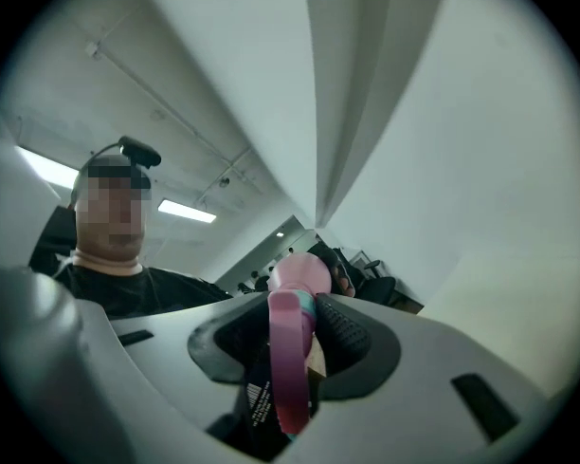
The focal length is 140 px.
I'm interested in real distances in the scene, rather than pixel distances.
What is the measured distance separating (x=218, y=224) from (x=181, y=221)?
3.743 ft

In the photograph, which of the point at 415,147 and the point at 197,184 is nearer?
the point at 415,147

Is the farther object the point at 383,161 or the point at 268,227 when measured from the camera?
the point at 268,227

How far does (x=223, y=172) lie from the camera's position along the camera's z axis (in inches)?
90.03

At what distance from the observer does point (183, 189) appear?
2.012 metres

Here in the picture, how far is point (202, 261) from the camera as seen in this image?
4.065 meters

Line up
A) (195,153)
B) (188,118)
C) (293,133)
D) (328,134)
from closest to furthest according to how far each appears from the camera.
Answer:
1. (328,134)
2. (293,133)
3. (188,118)
4. (195,153)

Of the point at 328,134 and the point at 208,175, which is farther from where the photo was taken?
the point at 208,175

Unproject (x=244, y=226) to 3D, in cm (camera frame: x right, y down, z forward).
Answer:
(-126.4, -15.2, 382.9)

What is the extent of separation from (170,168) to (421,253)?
2904 mm

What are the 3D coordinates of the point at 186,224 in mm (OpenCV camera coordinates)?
(-2516, -162, 3035)

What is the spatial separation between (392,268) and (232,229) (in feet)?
12.409

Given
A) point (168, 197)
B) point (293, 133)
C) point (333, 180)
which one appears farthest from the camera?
point (168, 197)

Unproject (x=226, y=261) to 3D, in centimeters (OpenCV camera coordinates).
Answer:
(-184.3, 85.8, 390.8)

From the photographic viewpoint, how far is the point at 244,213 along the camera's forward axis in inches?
150.76

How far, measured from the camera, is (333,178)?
3.195 feet

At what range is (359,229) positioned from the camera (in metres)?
1.282

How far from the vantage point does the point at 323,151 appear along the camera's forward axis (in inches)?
21.74

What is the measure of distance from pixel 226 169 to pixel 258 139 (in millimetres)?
1323

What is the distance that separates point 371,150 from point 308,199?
3.209 ft

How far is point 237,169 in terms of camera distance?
7.766 ft

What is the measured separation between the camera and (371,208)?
811 mm

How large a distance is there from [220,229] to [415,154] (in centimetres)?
439.7
